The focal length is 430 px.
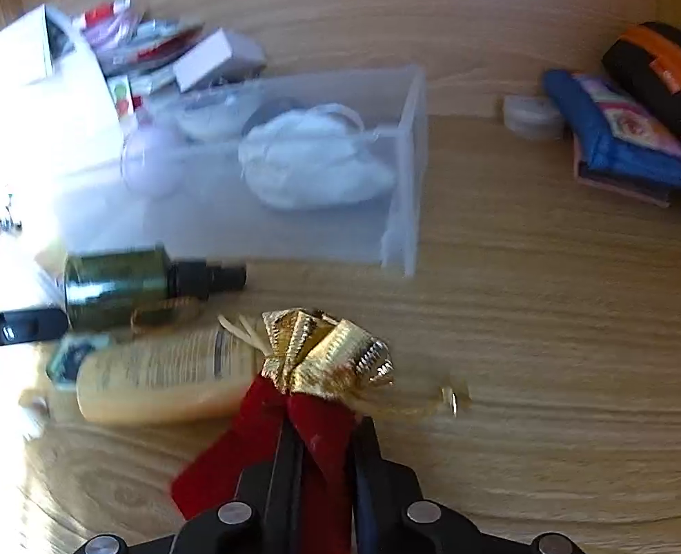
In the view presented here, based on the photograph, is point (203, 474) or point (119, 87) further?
point (119, 87)

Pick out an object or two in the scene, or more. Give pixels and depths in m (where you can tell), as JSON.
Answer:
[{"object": "gold cord", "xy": [425, 402]}, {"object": "red bag", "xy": [331, 445], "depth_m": 0.098}, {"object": "blue pouch", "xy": [633, 142], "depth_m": 0.225}]

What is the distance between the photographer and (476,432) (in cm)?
14.2

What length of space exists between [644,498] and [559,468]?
0.04m

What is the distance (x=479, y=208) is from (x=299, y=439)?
213 mm

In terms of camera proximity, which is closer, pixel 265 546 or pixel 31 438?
pixel 265 546

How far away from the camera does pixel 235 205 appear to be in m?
0.22

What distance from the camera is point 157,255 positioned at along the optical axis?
19.4cm

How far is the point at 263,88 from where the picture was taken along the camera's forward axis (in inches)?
12.81

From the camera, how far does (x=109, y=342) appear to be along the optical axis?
184 millimetres

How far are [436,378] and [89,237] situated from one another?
0.25m

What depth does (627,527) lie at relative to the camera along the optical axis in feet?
0.33

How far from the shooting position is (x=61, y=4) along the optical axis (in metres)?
0.40

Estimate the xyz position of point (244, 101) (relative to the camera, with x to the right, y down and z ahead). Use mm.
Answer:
(-79, -151, 336)

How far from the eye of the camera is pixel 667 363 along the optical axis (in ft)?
0.49

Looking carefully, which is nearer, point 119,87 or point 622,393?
point 622,393

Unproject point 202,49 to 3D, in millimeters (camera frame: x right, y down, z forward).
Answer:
(-135, -233, 371)

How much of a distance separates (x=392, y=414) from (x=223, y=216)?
142mm
